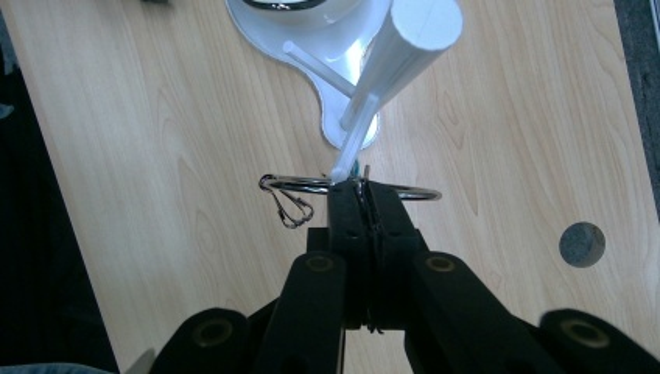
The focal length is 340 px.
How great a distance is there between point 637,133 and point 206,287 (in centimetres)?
48.1

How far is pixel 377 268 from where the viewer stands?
3.16 inches

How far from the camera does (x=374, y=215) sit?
9.2 cm

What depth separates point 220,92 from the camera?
13.30 inches

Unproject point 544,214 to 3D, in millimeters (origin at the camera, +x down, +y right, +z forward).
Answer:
(29, 228, 358)

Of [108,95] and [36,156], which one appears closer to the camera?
[108,95]

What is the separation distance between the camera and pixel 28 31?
0.328m

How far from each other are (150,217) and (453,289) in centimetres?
34.8

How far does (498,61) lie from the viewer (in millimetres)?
345

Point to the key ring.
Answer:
[405, 190]

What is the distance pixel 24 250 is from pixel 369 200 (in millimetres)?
447

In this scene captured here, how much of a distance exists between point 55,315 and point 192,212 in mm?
209

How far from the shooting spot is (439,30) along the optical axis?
88 mm

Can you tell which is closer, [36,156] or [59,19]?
[59,19]

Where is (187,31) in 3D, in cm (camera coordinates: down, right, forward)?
(-15.3, -14.1, 33.3)

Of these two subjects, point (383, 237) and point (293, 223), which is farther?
point (293, 223)

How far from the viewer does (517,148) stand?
351 mm

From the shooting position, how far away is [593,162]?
355mm

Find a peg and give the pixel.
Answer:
[354,144]
